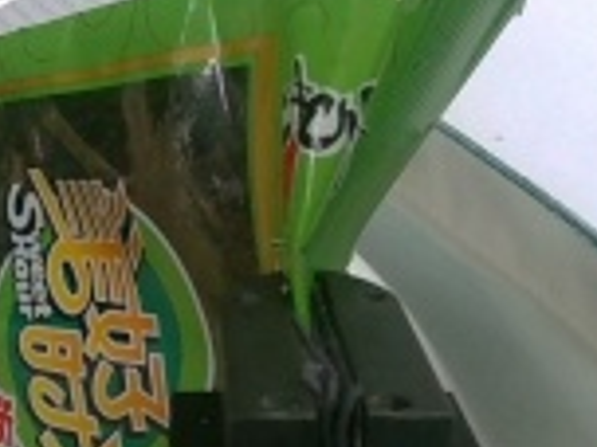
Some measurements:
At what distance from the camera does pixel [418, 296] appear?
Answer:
23.2 cm or so.
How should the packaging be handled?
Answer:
Grip it gently by its edge, without crushing the contents.
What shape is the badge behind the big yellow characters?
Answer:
It is rounded, like a circle or oval, though only part of it is in view.
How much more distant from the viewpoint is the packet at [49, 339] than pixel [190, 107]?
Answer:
Something like 2.1 cm.
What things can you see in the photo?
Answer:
A green packet with yellow lettering, a dark gripper, and a pale surface with a curved, dark-edged rim behind them.
